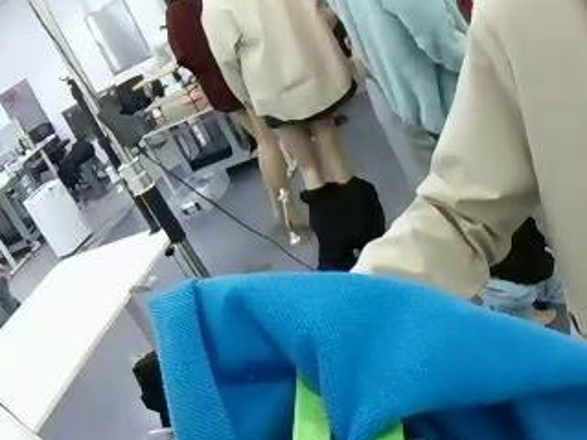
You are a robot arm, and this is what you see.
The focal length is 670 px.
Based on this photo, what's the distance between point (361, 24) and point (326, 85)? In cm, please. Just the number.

100.7

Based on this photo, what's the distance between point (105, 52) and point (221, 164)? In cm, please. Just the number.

188.4

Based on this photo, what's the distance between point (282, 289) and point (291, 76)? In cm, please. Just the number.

259.8

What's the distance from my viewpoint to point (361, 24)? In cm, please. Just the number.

170.5

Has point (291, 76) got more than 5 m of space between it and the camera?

Nope.

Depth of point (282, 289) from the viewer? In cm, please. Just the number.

14.7

